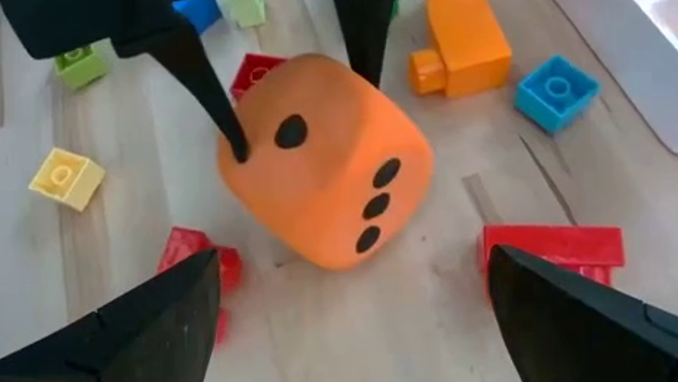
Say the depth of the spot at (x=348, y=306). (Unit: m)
The depth is 0.264 m.
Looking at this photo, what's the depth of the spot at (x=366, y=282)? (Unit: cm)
Close to 26.9 cm.
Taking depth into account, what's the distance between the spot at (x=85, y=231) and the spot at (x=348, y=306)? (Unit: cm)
About 18.1 cm apart.
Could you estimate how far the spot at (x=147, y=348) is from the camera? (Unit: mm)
Estimated at 68 mm.
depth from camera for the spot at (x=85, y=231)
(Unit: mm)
Somewhere near 308 mm.
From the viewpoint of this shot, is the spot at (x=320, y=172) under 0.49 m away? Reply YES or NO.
YES
